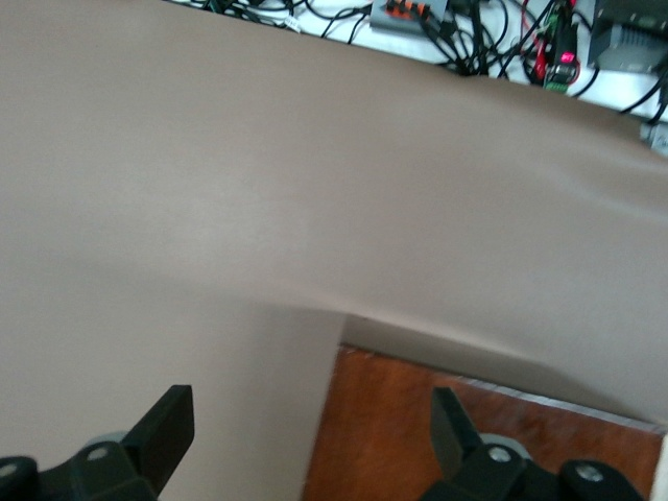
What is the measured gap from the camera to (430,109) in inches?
21.13

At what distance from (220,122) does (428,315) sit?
0.38 metres

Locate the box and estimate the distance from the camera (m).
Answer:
(418, 428), 0.316 m

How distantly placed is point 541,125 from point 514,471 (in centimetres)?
53.3

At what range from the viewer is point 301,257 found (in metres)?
0.54

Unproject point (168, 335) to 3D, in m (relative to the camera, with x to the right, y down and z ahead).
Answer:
(-0.228, 0.109, 0.545)

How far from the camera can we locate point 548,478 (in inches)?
4.04

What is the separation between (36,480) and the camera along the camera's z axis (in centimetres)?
9.8

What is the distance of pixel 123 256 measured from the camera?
1.812 ft

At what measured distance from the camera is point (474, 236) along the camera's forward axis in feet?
1.73

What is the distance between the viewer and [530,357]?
20.36 inches

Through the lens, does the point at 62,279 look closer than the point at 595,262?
No

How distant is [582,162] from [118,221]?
627 mm

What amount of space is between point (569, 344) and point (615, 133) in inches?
11.08

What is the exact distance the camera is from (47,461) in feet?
1.80

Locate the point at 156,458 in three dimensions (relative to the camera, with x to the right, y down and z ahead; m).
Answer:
(-0.054, 0.061, 0.120)

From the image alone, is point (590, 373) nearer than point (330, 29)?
Yes
